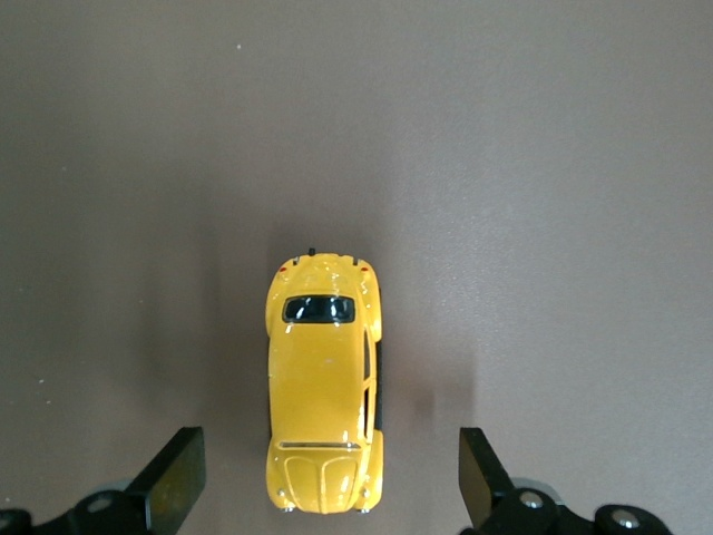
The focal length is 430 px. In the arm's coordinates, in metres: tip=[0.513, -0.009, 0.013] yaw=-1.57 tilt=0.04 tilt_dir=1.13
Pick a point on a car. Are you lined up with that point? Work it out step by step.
Car: pixel (323, 385)
Spot straight below the gripper: (332, 435)
Offset right in the image ≈ -0.002 m
Offset up in the image ≈ 0.023 m
Image right, in the arm's axes = (cos(yaw), sin(yaw)) = (cos(-1.57), sin(-1.57)) = (0.001, -1.000)
Image up, in the arm's axes = (-sin(yaw), cos(yaw)) = (1.000, 0.001)
Move = offset right × image right + offset up × image up = -0.002 × (0.001, -1.000) + 0.023 × (1.000, 0.001) = (0.023, 0.002) m
New position = tip + move = (0.513, -0.009) + (0.023, 0.002) = (0.536, -0.007) m
Distance to move = √(0.023² + 0.002²) = 0.023 m
Lined up (within 0.02 m)? 0.023 ≥ 0.02, so no
